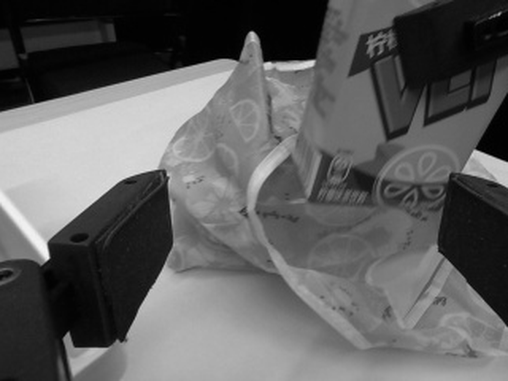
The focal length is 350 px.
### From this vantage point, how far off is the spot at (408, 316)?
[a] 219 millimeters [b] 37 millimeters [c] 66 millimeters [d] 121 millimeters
[a]

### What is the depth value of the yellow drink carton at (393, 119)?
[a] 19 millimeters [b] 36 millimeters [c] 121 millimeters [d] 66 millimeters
[c]

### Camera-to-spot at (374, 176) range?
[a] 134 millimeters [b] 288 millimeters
[a]

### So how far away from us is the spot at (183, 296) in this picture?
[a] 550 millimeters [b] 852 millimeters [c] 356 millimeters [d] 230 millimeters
[d]

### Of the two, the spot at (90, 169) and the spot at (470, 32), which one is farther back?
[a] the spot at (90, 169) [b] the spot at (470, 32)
[a]

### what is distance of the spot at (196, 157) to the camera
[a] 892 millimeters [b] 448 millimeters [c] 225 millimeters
[c]

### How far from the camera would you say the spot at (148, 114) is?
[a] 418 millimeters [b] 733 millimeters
[a]

